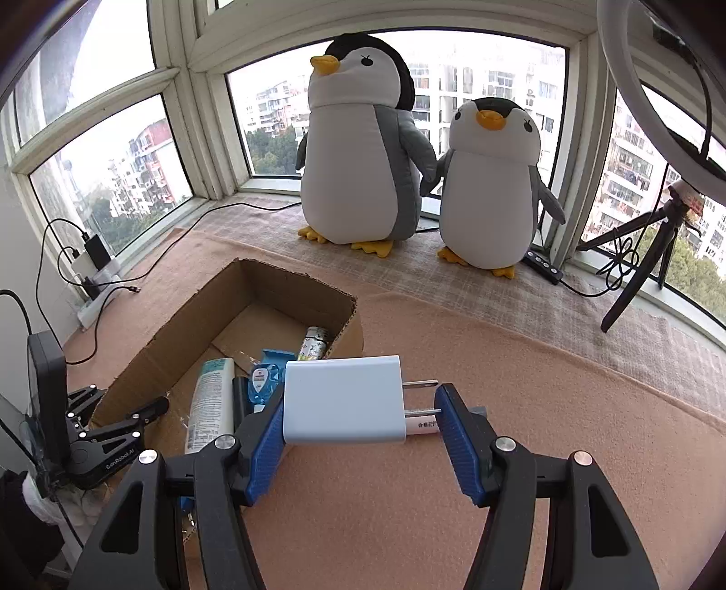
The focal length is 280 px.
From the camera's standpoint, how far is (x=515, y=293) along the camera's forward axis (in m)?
0.306

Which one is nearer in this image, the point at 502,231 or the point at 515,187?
the point at 515,187

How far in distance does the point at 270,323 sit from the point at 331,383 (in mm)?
215

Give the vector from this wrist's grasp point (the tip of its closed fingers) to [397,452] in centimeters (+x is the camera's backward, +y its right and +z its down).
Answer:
(-7.4, 2.5, 7.3)

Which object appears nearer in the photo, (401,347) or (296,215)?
(401,347)

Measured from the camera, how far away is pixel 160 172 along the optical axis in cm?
46.6

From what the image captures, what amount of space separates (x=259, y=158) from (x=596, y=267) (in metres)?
0.706

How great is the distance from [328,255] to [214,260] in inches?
7.71

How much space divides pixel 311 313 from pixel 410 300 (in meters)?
0.110

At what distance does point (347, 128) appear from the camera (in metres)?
0.275

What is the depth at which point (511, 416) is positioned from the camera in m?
0.210

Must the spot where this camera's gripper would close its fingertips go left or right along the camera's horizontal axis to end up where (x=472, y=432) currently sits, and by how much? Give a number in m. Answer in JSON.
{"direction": "right", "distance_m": 0.033}

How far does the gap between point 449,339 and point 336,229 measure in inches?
8.34

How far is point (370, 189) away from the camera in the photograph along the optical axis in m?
0.319

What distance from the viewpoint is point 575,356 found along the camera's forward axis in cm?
23.4

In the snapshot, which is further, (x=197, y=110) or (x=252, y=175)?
(x=252, y=175)

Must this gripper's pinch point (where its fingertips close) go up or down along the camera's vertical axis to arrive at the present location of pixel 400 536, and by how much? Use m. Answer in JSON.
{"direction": "down", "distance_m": 0.126}

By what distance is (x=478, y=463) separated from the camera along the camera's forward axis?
0.219 ft

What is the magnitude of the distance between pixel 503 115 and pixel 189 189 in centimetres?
69.0

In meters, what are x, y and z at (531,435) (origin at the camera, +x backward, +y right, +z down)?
(-0.195, 0.144, 0.104)

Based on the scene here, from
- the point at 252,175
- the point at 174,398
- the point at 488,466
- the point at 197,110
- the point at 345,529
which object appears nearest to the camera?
the point at 488,466

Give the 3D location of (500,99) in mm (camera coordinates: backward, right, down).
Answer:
(-205, 144, -228)

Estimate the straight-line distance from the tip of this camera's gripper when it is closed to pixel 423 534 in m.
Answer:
0.135

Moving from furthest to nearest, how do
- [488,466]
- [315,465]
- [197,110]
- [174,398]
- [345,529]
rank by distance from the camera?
[197,110] > [174,398] > [315,465] > [345,529] > [488,466]

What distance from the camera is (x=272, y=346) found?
27.6 centimetres

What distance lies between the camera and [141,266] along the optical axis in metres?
0.438

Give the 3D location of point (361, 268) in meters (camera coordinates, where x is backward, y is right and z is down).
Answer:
(-0.356, -0.003, -0.059)
